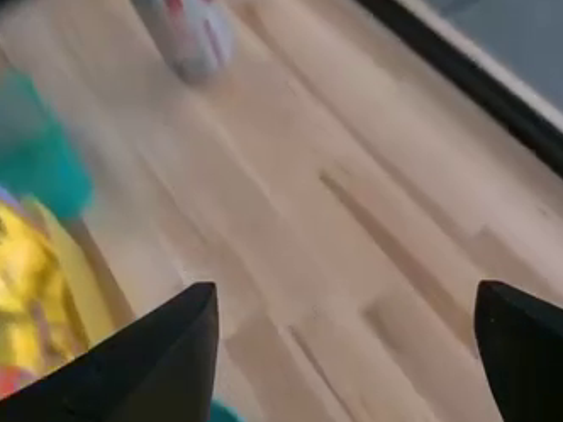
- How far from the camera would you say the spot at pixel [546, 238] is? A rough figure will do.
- 39 cm
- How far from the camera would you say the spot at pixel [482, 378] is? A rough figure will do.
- 35 cm
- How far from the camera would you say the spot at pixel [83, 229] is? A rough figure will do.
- 47 cm
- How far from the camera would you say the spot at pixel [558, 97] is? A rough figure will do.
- 142 cm
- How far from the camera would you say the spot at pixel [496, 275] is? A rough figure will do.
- 38 cm
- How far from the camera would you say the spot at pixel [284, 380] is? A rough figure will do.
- 38 cm
